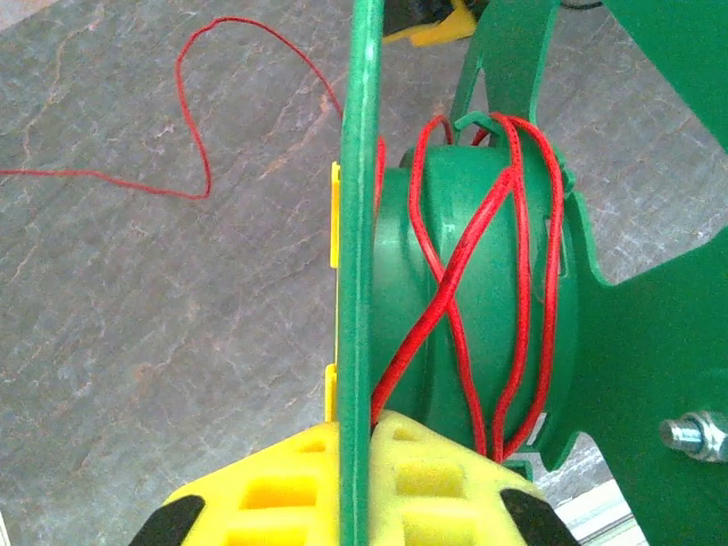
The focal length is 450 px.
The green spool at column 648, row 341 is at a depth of 94 millimetres.
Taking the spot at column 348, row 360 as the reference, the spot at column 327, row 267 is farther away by 363 millimetres.
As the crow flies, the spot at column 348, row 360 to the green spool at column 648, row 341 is 73 millimetres.
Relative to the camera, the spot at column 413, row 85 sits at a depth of 443 millimetres.
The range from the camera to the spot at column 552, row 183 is 127 millimetres.
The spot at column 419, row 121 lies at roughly 436 millimetres from the camera.
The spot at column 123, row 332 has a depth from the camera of 430 millimetres.
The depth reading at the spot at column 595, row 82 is 424 millimetres.
